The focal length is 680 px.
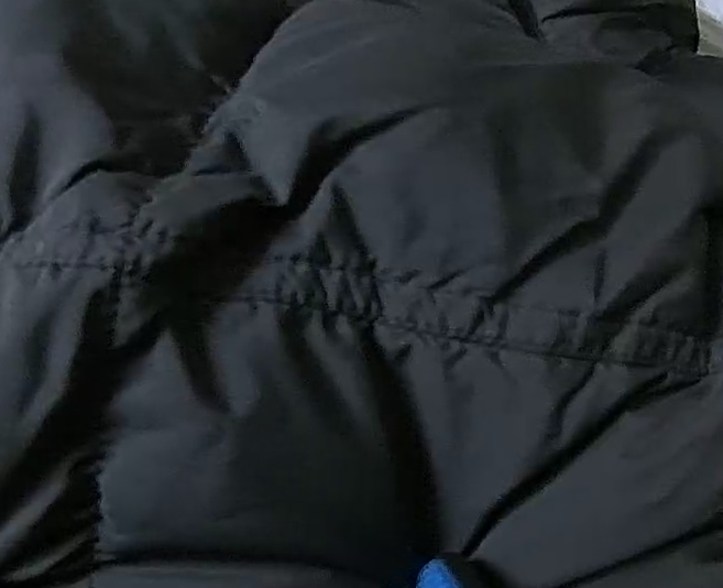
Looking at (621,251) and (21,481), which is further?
(621,251)

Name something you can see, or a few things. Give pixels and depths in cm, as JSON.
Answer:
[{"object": "jacket", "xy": [313, 256], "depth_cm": 10.3}]

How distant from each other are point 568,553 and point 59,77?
12.1cm

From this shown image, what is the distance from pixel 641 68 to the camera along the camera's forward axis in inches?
11.03

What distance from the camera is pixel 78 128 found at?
106 millimetres

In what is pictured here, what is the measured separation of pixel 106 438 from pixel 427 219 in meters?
0.060

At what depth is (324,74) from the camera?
11.8cm

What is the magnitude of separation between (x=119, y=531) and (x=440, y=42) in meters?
0.105

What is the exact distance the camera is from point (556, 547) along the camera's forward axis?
102mm

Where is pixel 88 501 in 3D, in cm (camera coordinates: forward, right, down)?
(8.9, -4.0, 3.0)

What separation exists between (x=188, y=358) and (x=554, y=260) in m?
0.060

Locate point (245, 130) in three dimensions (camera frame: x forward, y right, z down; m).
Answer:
(0.113, -0.019, -0.028)

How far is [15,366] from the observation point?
85 mm

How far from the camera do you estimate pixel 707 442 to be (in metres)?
0.101

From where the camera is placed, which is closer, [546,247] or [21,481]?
[21,481]

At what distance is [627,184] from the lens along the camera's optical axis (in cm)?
11.5

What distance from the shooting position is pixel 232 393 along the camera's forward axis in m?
0.094
